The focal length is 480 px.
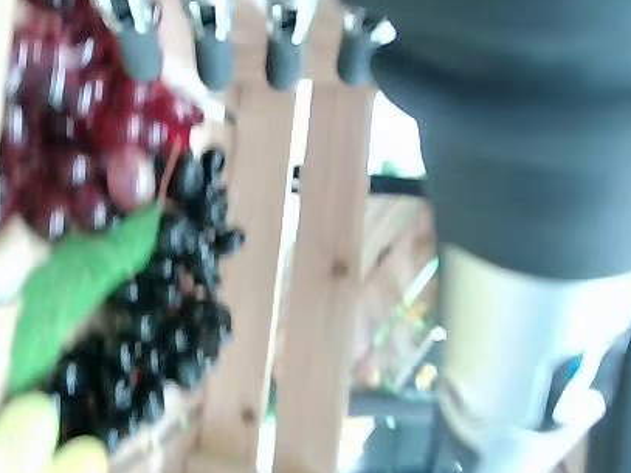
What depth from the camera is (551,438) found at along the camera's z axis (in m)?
0.097

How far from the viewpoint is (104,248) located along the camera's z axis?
0.188 m

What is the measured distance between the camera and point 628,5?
0.151ft

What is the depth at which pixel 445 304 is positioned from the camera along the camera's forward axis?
8.7 cm

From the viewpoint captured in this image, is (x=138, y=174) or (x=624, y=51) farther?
(x=138, y=174)

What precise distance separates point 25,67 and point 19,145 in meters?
0.027

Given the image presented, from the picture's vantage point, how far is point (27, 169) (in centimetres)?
16.8

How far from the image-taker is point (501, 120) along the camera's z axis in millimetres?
56

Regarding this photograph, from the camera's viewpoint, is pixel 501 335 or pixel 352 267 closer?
pixel 501 335

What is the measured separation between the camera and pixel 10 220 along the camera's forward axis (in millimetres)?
168

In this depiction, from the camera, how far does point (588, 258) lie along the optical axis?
0.221 ft

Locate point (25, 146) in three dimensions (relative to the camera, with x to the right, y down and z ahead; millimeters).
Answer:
(-104, -32, 166)

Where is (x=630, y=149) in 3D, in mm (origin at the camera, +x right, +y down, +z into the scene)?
(34, -10, 56)

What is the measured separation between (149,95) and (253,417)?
0.886 ft

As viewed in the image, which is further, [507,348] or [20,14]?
[20,14]

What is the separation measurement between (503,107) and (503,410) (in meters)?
0.062
